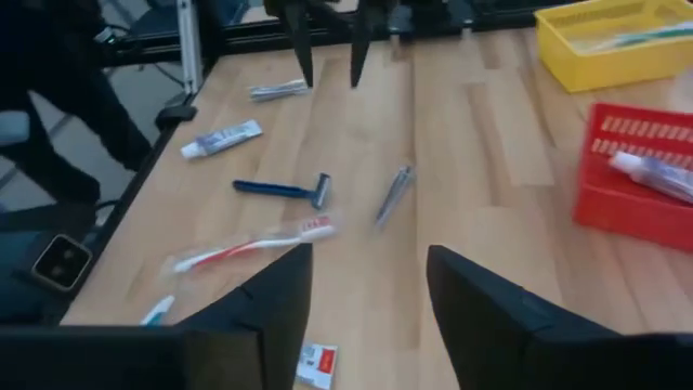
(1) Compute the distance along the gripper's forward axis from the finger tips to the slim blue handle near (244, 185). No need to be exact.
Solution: About 28 cm, forward only.
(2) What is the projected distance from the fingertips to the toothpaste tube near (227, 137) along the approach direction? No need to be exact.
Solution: It's 35 cm.
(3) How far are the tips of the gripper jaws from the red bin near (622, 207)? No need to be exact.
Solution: The fingertips are 26 cm from the red bin near (622, 207).
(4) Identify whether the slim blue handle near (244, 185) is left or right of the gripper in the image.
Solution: Left.
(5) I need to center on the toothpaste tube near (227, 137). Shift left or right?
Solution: Left, as far as I can tell.
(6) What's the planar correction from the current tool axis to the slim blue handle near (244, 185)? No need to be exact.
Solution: The in-plane displacement from the gripper axis to the slim blue handle near (244, 185) amounts to 12 cm to the left and 7 cm down.
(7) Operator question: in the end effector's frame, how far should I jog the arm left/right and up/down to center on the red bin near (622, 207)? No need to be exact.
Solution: The sideways and vertical offset from the gripper's axis to the red bin near (622, 207) is 20 cm to the right and 5 cm down.
